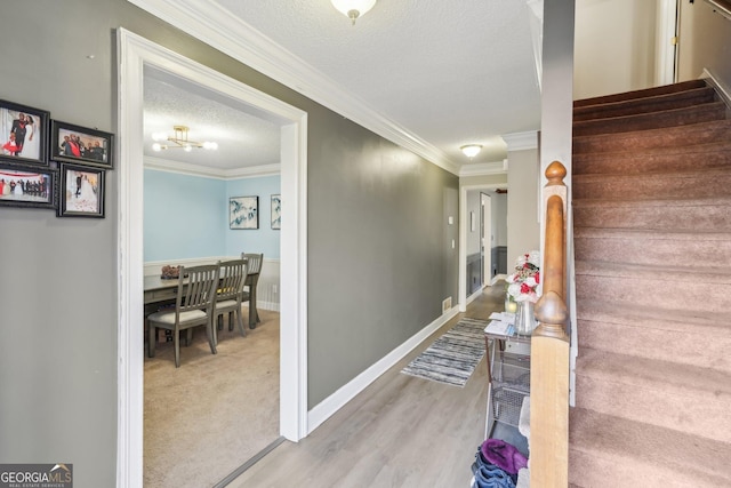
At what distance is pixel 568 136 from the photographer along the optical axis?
4.03 feet

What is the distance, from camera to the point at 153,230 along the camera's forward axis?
509cm

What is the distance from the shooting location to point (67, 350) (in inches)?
45.4

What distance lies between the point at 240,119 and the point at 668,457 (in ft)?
12.1

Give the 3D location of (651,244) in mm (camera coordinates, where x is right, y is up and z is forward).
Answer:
(1556, 0, 1791)

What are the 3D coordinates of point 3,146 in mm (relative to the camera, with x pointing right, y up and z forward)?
(-1095, 294, 998)

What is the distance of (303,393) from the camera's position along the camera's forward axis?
2.22m

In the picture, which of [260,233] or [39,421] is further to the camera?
[260,233]

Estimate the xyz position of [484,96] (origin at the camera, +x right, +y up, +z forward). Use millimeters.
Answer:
(956, 1180, 2637)

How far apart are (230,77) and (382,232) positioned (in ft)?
6.34

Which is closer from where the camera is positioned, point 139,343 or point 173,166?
point 139,343

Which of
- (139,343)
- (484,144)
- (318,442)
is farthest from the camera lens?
(484,144)

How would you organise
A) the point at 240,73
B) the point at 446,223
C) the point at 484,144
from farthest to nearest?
the point at 446,223 > the point at 484,144 > the point at 240,73

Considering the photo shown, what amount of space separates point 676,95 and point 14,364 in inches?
159

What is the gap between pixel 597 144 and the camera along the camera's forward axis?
8.12ft

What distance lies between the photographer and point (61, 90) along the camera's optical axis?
112 cm

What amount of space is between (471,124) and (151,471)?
12.1 feet

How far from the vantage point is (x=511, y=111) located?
9.74 ft

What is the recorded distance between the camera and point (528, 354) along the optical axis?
6.98ft

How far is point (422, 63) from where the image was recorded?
211cm

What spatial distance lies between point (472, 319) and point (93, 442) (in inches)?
189

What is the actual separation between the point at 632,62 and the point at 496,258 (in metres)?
6.08

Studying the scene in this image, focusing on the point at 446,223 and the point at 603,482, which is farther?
the point at 446,223
